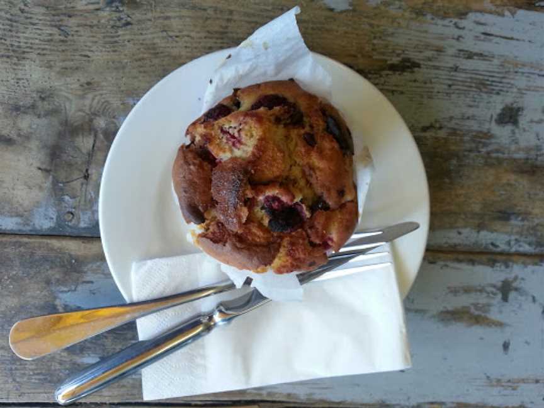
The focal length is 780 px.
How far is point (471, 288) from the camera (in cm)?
46.4
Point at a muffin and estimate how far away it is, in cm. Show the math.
Pixel: (268, 179)
Opposite edges: (255, 85), (281, 272)
Size in the image = sqrt((281 - 255)^2 + (272 - 85)^2) = 189 px
Actual size: about 9.1 cm
Depth = focal length * actual size / size in the image = 780 * 9.1 / 189 = 37.6 cm
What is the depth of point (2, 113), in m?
0.446
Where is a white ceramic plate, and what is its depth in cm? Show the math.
Pixel: (162, 135)
Opposite edges: (104, 178), (421, 160)
Size in the image = sqrt((421 - 104)^2 + (178 - 160)^2) = 318 px
Actual size: about 16.9 cm
Depth = focal length * actual size / size in the image = 780 * 16.9 / 318 = 41.5 cm
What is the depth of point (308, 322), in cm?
42.7
